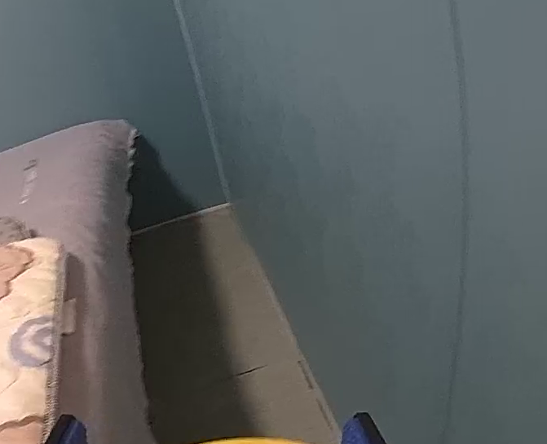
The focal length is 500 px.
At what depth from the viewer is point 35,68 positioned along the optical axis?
4.915 feet

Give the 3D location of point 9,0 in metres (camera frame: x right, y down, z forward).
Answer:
(-0.830, -0.765, 1.371)

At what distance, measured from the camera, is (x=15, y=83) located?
149.5 cm

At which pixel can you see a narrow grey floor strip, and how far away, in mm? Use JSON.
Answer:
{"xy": [221, 318], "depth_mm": 1316}

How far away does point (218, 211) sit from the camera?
1846 millimetres

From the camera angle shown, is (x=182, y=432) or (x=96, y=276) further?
(x=182, y=432)

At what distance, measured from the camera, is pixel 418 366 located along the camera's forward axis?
441mm

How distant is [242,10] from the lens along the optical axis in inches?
29.61

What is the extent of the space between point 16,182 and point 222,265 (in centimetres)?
66.6

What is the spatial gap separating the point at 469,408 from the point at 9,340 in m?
0.501

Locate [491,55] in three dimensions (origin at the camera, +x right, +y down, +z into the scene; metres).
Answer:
(0.112, -0.088, 0.231)

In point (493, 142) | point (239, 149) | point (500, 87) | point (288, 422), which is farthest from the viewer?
point (239, 149)

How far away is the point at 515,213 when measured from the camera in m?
0.249

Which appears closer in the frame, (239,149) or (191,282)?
(239,149)

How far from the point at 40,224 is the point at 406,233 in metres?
0.736

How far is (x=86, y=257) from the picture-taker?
0.793 meters

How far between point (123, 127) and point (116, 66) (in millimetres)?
216

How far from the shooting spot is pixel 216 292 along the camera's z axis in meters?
1.427
